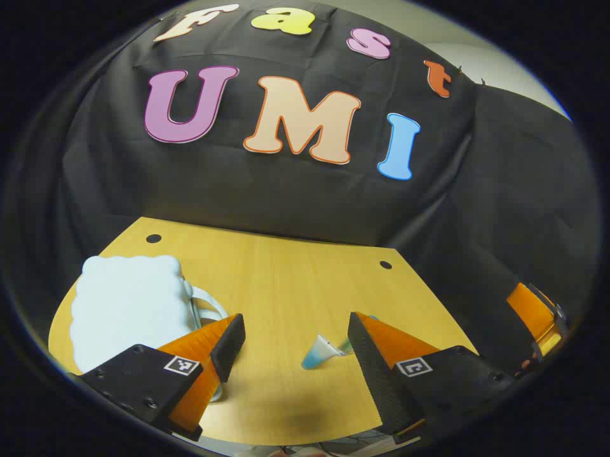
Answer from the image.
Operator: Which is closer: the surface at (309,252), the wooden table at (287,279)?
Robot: wooden table at (287,279)
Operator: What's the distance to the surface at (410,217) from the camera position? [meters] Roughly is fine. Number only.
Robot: 0.79
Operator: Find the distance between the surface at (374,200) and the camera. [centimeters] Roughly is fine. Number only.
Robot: 71
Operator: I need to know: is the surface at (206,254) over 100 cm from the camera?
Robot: No.
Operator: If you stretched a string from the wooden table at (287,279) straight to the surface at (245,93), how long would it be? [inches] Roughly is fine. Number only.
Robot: 26
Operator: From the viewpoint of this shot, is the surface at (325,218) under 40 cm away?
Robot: No.
